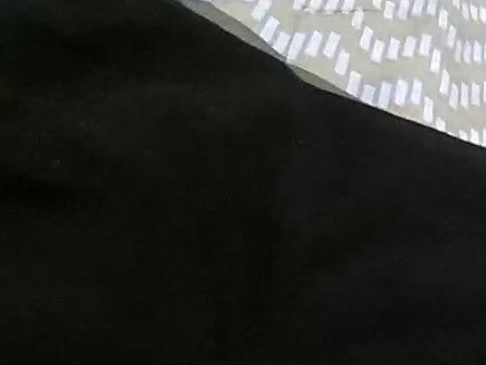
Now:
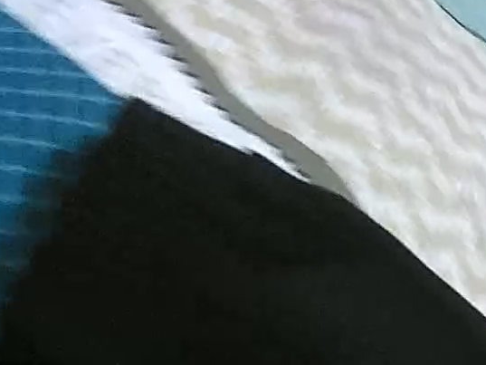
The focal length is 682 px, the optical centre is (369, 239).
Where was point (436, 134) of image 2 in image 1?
out of view
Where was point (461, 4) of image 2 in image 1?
out of view
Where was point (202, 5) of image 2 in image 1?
out of view
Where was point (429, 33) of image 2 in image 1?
out of view
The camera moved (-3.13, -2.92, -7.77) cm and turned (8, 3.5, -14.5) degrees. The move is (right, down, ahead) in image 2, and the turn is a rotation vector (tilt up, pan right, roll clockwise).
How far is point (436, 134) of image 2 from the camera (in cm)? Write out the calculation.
In image 1: out of view, so can't triangulate
Depth ≈ 40.7 cm
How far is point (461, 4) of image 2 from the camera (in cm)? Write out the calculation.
In image 1: out of view, so can't triangulate
Depth ≈ 53.2 cm
